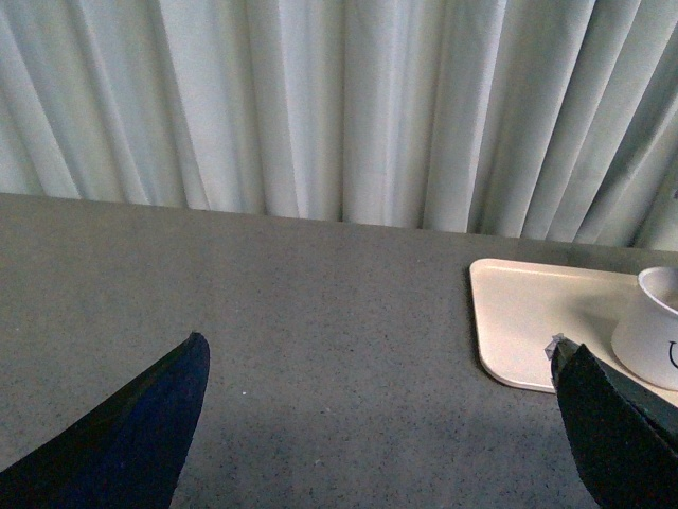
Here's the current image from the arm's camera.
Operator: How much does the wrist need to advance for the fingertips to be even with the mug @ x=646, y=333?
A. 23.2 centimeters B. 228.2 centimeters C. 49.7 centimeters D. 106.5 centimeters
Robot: A
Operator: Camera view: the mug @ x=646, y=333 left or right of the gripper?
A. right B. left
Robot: A
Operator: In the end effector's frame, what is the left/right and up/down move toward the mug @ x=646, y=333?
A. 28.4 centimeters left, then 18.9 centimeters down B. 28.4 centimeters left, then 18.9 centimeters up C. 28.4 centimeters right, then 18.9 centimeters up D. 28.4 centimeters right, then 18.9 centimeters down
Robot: D
